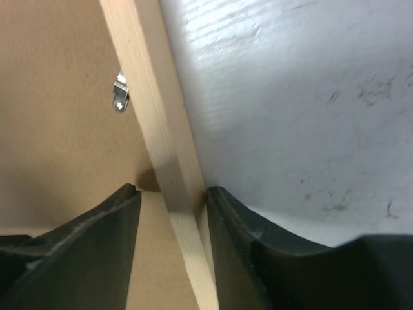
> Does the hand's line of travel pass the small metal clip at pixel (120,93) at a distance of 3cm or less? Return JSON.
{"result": false}
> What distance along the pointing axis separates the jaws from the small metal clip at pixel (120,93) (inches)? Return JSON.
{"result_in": 1.0}
